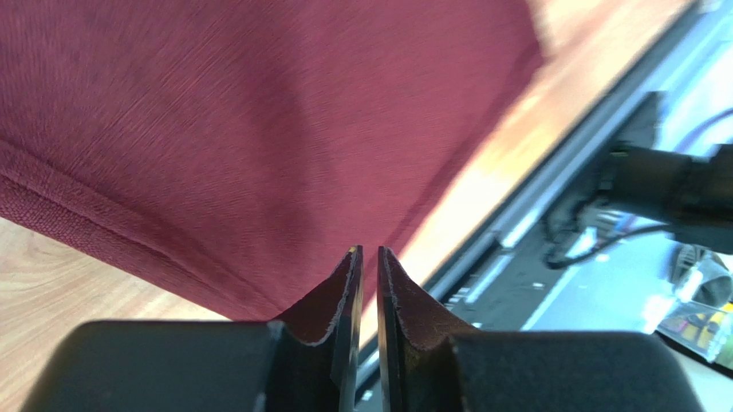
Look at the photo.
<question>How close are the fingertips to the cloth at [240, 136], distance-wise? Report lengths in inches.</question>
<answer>About 2.9 in straight-line.</answer>
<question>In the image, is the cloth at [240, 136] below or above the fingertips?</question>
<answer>In the image, the cloth at [240, 136] is above the fingertips.</answer>
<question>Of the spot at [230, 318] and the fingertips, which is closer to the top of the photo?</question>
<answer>The fingertips are nearer the top of the photo than the spot at [230, 318].</answer>
